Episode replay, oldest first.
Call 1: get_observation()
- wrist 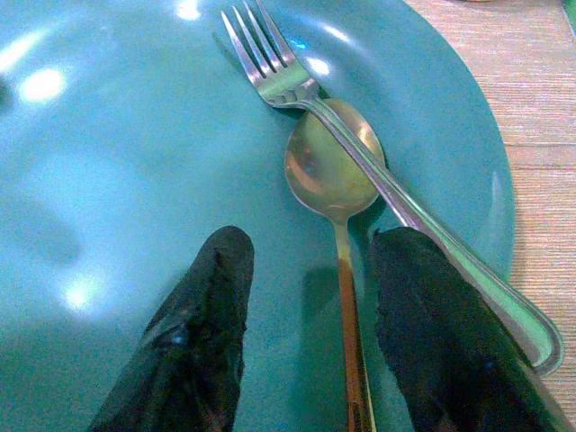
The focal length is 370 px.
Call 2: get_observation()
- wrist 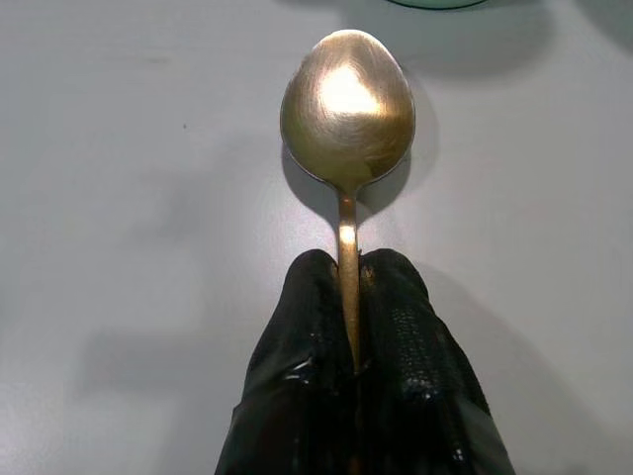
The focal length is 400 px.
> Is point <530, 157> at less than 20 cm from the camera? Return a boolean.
True
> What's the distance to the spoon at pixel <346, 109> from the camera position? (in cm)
Around 11 cm.
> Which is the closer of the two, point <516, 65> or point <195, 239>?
Point <195, 239>.
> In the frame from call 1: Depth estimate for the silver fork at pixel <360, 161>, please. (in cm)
Around 13 cm.
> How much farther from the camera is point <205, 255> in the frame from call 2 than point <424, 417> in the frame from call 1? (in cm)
5 cm.
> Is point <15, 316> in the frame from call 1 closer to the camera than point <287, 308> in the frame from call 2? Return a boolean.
False
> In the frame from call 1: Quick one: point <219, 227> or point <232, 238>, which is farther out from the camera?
Point <219, 227>.
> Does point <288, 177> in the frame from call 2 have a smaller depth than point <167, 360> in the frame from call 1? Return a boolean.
False
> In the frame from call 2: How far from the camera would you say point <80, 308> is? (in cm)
Around 12 cm.
